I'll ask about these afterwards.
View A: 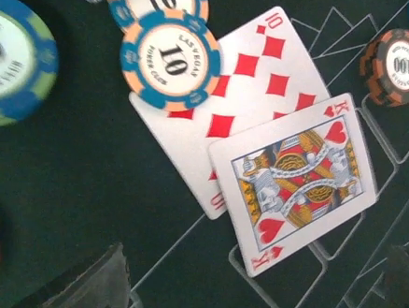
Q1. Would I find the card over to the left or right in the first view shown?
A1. right

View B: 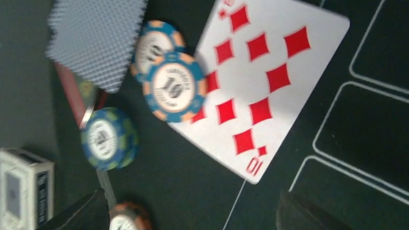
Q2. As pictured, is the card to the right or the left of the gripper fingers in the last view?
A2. right

